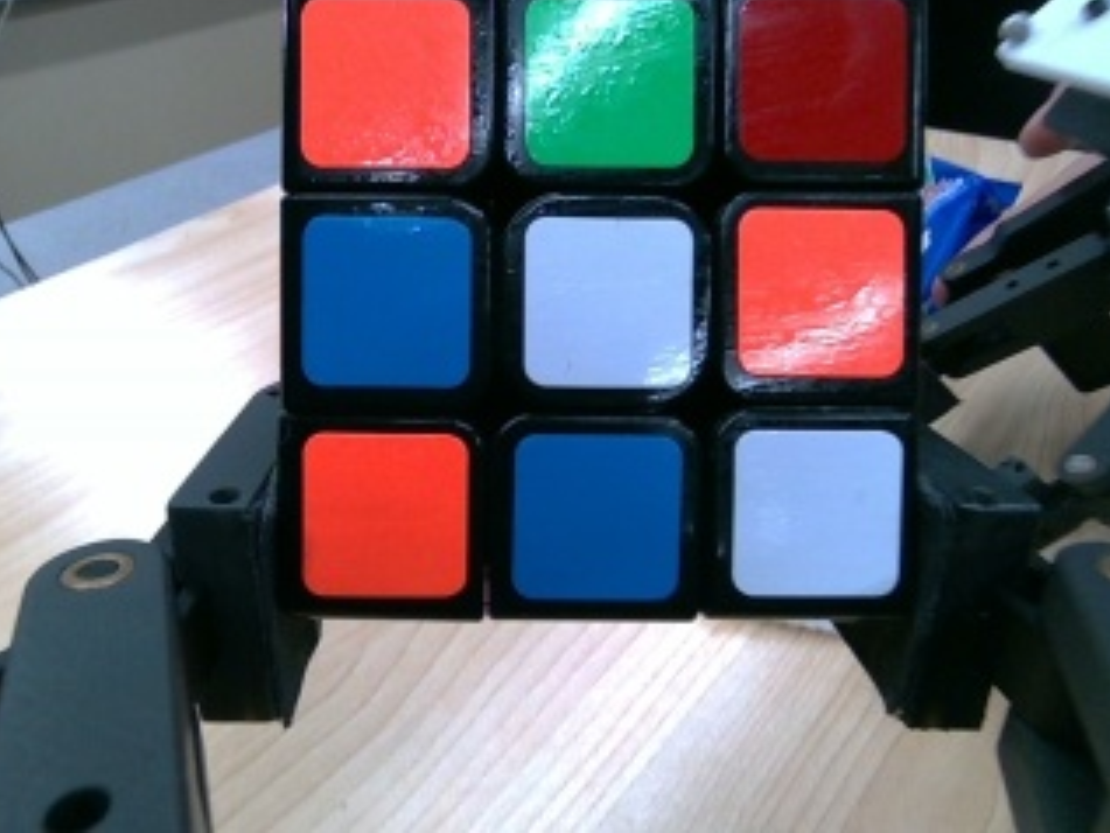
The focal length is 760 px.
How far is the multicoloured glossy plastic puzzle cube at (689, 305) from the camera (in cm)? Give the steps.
Real size ~ 6.2 cm
Edge pixels: (284, 299), (911, 309)
Size in pixels = sqrt((911 - 284)**2 + (309 - 299)**2) = 627 px
Depth = focal length * real size / size in pixels = 760 * 6.2 / 627 = 7.5 cm
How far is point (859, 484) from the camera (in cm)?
7.5
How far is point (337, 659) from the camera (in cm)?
21.8
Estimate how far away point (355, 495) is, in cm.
7.7
